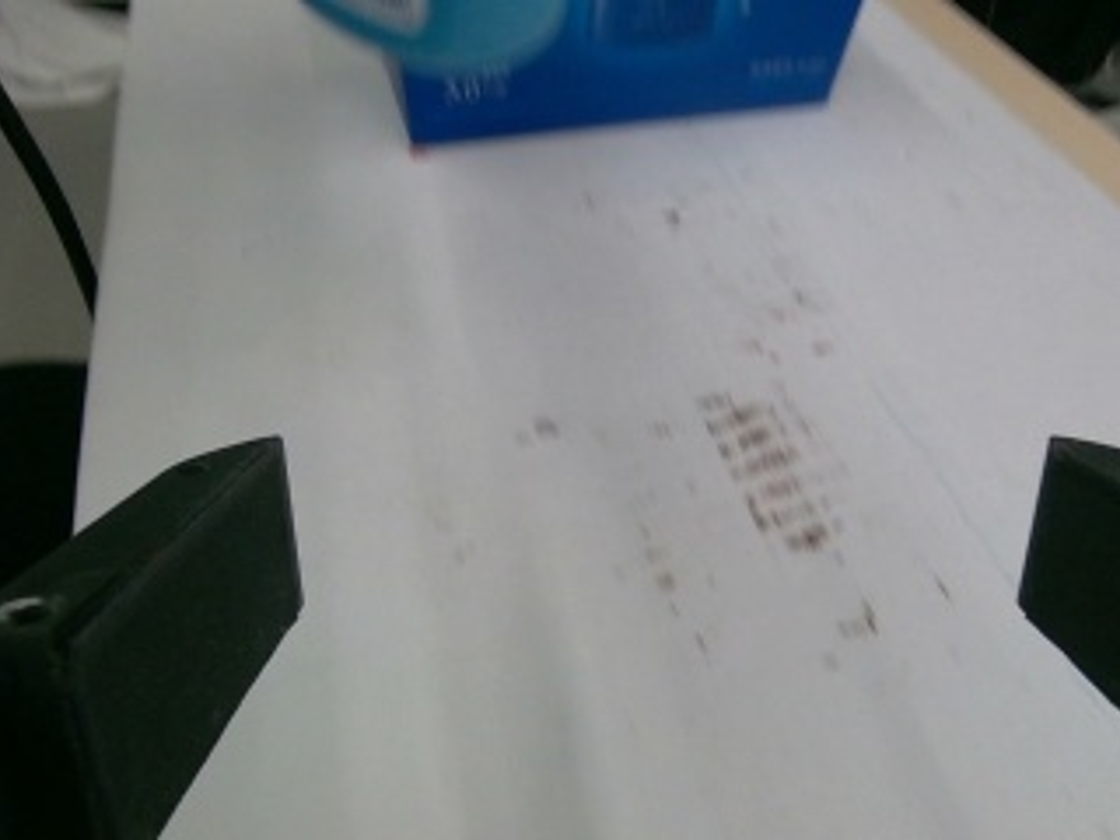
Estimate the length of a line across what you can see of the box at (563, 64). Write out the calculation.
True size ≈ 24.5 cm
Opposite edges: (396, 83), (849, 34)
Size in the image = √((849 - 396)² + (83 - 34)²) = 456 px
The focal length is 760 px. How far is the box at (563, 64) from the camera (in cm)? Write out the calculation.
Distance = focal length × true size / size in the image = 760 × 24.5 / 456 = 40.8 cm
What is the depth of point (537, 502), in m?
0.267
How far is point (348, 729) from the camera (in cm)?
21.6
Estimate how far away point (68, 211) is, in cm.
44.9
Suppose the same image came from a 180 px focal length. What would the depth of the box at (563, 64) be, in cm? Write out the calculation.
Distance = focal length × true size / size in the image = 180 × 24.5 / 456 = 9.7 cm
